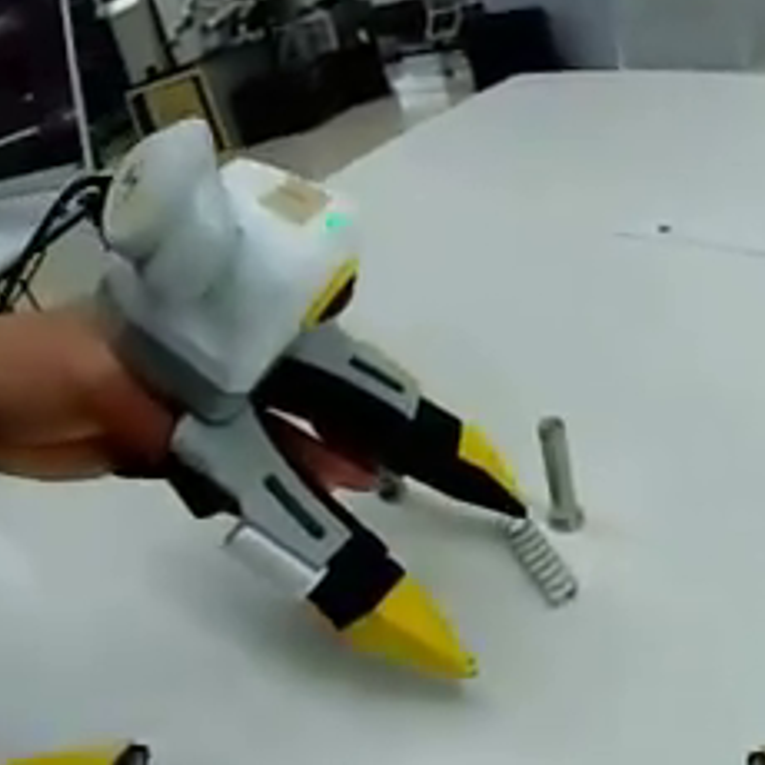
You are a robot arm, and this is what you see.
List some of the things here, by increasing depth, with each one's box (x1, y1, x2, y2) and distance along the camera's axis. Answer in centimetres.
1. metal spring: [506, 519, 579, 609]; 30.5 cm
2. metal bolt: [539, 416, 585, 532]; 31.7 cm

